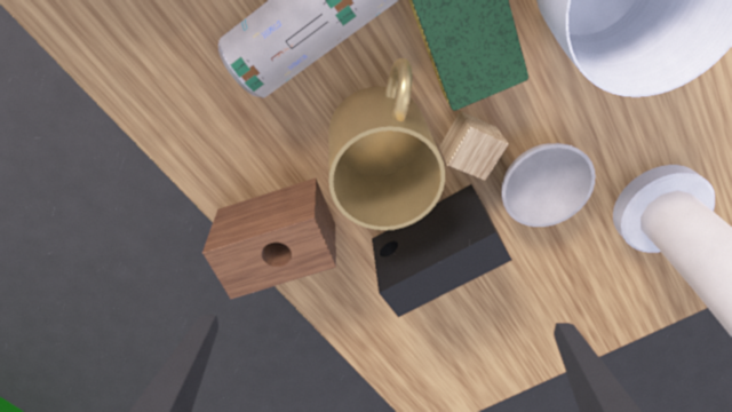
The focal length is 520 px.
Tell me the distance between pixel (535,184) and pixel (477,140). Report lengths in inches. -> 4 inches
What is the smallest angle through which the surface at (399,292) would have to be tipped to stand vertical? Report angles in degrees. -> 90°
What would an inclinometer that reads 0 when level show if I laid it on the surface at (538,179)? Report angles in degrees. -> 0°
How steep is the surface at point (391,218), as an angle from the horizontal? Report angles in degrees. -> 90°
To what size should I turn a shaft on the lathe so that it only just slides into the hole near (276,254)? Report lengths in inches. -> 1 inch
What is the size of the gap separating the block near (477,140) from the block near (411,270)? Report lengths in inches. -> 1 inch
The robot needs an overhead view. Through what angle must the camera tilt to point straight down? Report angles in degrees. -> 31°
